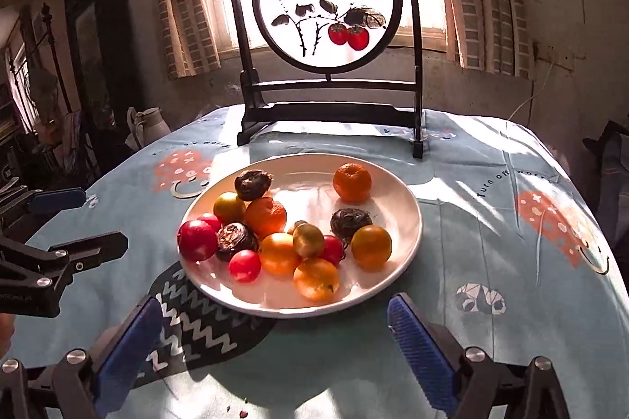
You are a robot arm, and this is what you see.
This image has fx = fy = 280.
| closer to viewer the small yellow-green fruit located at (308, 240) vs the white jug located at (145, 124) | small yellow-green fruit |
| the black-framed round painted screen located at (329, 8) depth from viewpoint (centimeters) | 38.6 |
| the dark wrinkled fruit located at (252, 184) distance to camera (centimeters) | 30.0 |
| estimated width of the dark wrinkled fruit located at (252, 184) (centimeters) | 4.3 |
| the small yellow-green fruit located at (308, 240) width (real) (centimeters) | 2.6 |
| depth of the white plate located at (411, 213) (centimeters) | 26.9 |
